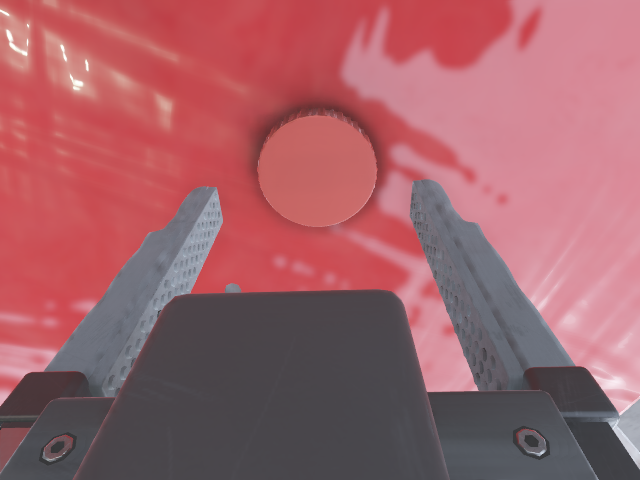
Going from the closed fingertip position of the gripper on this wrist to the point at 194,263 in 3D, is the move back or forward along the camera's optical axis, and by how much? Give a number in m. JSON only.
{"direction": "back", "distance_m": 0.035}

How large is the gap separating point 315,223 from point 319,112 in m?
0.055

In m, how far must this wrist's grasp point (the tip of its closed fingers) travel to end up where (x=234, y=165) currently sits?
0.059

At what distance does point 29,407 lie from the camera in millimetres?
72

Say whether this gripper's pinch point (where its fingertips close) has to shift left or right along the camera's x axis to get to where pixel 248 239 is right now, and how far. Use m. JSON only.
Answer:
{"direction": "left", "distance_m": 0.039}

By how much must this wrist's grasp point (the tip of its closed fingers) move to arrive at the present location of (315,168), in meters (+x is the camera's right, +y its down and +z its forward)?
(0.000, -0.018, 0.021)

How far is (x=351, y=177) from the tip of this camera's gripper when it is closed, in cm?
3.2

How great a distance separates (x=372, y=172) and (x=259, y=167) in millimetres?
54

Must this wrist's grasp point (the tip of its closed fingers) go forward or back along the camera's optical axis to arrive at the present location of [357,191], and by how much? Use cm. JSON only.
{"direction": "forward", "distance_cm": 2.7}

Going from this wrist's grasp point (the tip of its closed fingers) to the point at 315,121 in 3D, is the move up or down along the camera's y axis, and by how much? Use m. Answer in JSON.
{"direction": "up", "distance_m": 0.037}

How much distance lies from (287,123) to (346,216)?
0.055 m

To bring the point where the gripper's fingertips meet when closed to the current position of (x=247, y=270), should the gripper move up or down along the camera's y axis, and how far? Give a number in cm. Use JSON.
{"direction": "down", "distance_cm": 3.5}

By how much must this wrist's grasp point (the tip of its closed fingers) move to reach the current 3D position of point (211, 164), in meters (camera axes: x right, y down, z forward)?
(-0.054, -0.022, 0.035)

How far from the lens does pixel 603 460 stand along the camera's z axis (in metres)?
0.063

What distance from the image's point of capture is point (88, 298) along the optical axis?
249 millimetres

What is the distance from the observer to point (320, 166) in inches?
7.40

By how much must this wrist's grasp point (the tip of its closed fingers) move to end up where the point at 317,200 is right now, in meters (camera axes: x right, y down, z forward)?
(0.001, -0.003, 0.029)

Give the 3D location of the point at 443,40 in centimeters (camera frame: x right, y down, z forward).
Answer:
(5.4, -8.8, 17.3)

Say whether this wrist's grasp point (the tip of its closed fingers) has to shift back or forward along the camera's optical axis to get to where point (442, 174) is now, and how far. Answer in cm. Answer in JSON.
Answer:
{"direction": "forward", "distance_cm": 3.7}

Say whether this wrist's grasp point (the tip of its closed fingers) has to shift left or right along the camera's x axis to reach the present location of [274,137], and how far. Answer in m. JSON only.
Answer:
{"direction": "left", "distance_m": 0.019}
